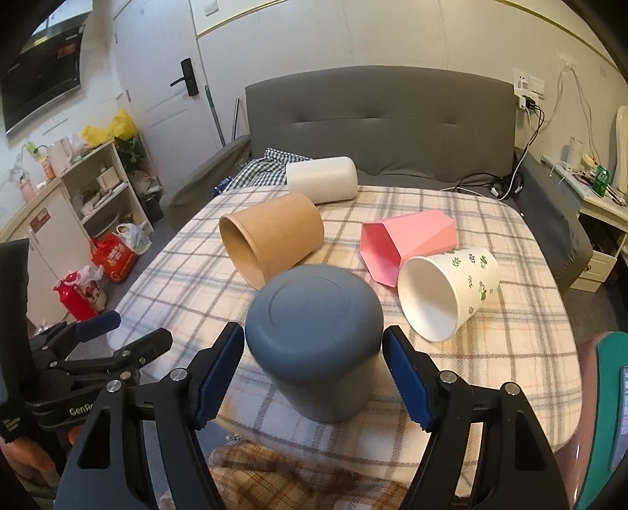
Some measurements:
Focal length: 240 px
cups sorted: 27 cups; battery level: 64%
Prompt: In this picture, how far from the camera is the surface at (358, 194)? No need to be exact.
Response: 385 millimeters

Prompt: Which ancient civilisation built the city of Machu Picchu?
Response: Machu Picchu was built by the Inca.

Prompt: closest to cam between the white leaf-printed cup at (448, 292) and the pink hexagonal cup at (408, 243)?
Response: the white leaf-printed cup

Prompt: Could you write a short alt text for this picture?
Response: Black gripper arms with blue tips reach around a container on a table covered in checked cloth, with more cups lying behind it.

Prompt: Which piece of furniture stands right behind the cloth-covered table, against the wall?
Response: Sofa

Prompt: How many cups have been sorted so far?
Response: 27 cups

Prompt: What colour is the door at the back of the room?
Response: The door is white.

